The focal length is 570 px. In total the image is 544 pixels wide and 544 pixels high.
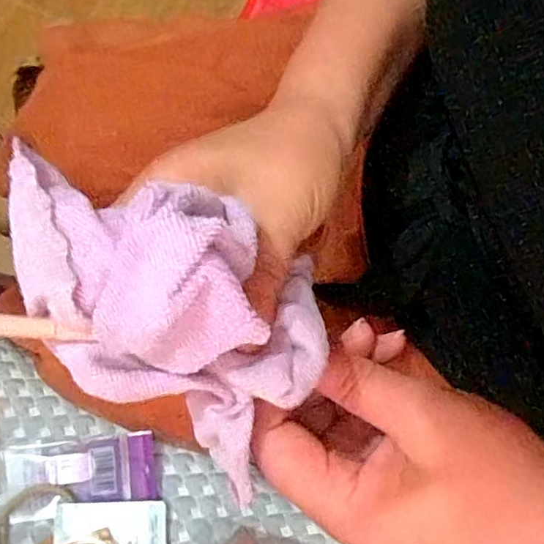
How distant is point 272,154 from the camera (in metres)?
0.228

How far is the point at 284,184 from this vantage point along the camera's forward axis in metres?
0.221

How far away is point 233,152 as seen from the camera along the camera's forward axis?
0.225 m

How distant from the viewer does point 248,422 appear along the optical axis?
201 millimetres

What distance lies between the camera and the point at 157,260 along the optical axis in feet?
0.520

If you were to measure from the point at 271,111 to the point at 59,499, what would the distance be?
276 millimetres

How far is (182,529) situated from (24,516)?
0.101 meters

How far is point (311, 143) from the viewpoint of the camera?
0.236 meters

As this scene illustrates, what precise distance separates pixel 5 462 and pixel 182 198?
287 millimetres

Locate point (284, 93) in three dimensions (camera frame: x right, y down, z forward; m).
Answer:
(0.005, -0.079, 0.255)

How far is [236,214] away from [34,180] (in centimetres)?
6.7

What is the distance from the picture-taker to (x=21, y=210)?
0.595 feet

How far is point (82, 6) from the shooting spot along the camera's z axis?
1022 millimetres

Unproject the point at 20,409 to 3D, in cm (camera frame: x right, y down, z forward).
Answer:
(-17.3, 9.5, 38.1)

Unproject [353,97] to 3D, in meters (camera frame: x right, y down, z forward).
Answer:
(0.036, -0.078, 0.259)

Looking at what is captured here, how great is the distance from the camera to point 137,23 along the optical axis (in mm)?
1046

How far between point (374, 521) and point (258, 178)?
13.2cm

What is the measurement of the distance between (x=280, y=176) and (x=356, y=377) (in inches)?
3.27
